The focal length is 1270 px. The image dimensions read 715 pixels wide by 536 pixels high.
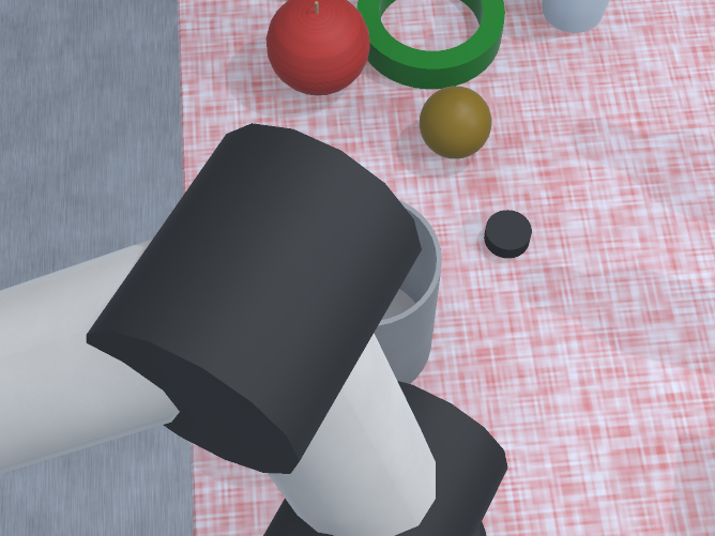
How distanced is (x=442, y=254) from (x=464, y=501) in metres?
0.259

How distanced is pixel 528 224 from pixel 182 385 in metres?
0.430

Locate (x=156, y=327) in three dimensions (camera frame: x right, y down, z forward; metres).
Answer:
(-0.072, 0.021, 0.455)

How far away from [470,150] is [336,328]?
1.357ft

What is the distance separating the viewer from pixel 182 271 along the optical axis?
0.468 m

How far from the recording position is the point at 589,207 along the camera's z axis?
0.878 meters

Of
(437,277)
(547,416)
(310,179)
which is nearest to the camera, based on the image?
(310,179)

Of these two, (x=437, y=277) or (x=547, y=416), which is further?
(x=547, y=416)

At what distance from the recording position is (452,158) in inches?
34.78

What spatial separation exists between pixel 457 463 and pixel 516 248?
249mm

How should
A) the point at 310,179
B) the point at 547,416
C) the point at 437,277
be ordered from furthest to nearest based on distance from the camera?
the point at 547,416
the point at 437,277
the point at 310,179

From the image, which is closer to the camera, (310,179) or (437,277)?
(310,179)

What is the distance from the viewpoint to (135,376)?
0.489 metres

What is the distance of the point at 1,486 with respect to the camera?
1.686 metres

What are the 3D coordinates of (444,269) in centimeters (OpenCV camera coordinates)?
(5.9, 0.1, 85.5)

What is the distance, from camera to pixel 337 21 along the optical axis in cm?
87.2

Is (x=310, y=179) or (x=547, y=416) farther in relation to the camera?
(x=547, y=416)

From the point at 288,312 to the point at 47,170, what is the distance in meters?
1.532

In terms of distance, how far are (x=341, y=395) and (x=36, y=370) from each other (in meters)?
0.121

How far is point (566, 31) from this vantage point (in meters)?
0.951

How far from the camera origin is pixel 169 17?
81.27 inches

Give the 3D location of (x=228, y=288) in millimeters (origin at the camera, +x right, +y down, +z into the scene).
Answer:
(-47, 7, 462)

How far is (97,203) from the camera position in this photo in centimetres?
189.5
